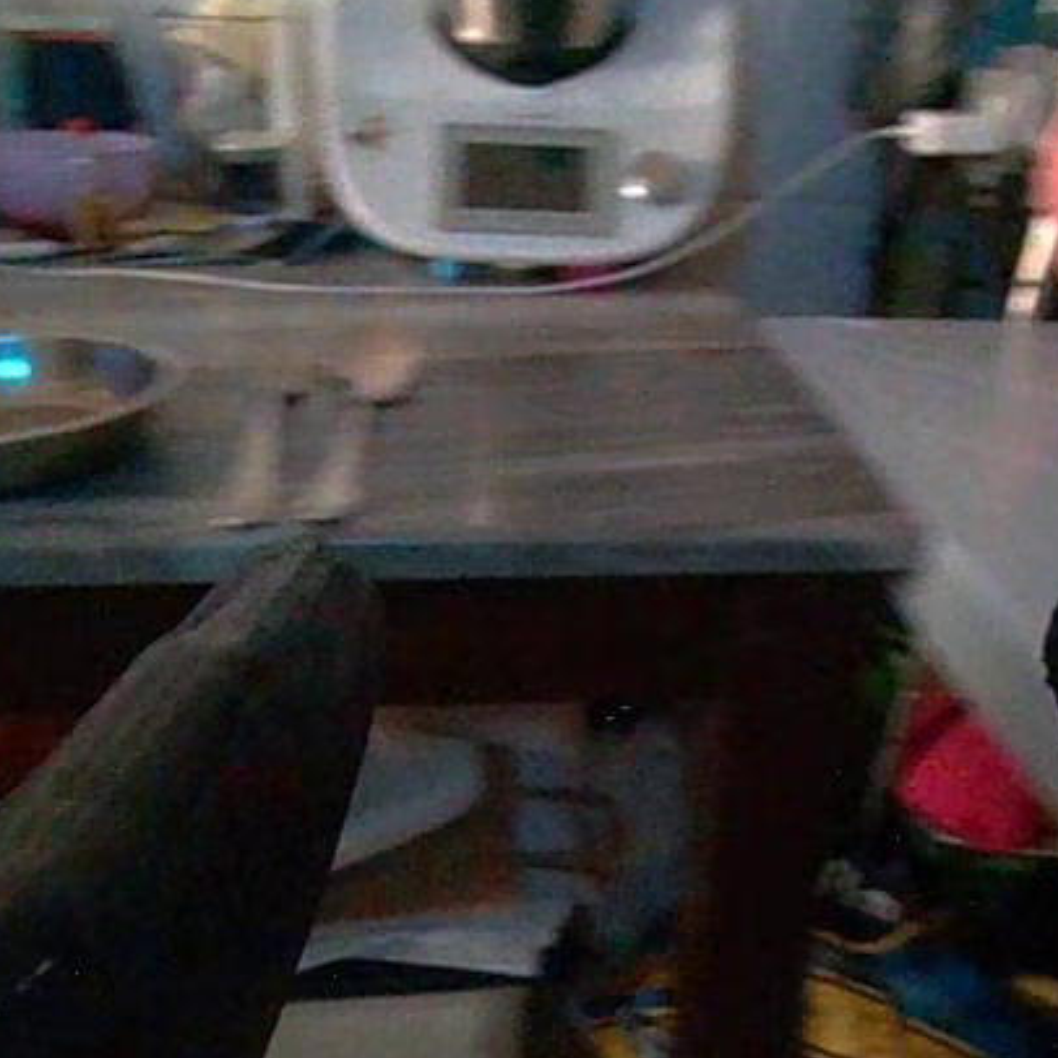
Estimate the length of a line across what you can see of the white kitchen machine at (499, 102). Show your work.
True size ~ 30.4 cm
Endpoints: (319, 102), (741, 102)
Size in the image = 741 - 319 = 422 px
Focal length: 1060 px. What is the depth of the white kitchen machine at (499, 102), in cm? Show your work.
Distance = focal length * true size / size in the image = 1060 * 30.4 / 422 = 76.4 cm
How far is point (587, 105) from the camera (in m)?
0.763
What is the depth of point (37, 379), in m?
0.477
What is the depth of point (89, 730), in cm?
6.7
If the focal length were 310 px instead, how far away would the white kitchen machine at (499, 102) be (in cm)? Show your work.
Distance = focal length * true size / size in the image = 310 * 30.4 / 422 = 22.3 cm
